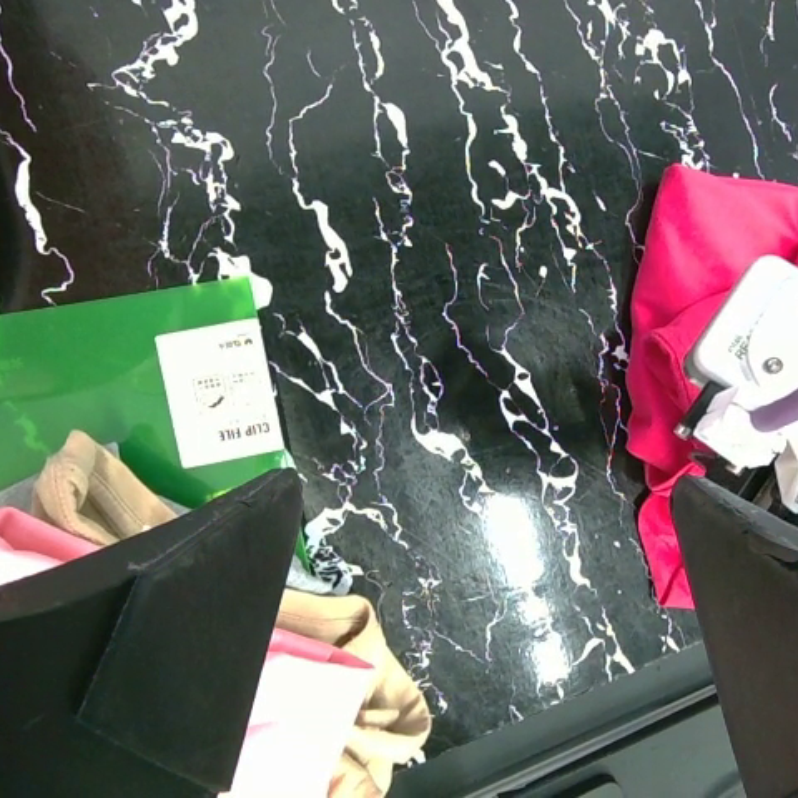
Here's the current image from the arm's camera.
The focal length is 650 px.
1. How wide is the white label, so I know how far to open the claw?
2.0 inches.
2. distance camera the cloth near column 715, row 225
15.6 inches.
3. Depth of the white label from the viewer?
13.3 inches.
